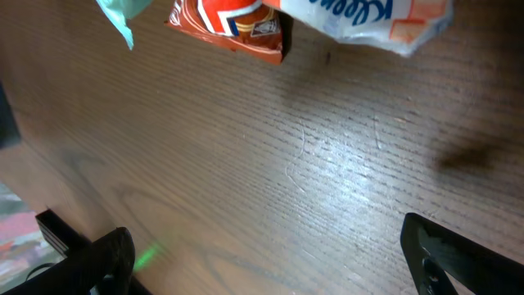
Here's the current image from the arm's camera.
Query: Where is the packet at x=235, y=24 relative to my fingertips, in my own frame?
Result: Your fingertips get to the packet at x=235, y=24 if you move the hand 0.009 meters left, 0.072 meters up and 0.034 meters forward.
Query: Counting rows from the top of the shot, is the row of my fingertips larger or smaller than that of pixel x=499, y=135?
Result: The row number is larger for the fingertips.
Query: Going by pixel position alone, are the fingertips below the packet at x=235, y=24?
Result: Yes.
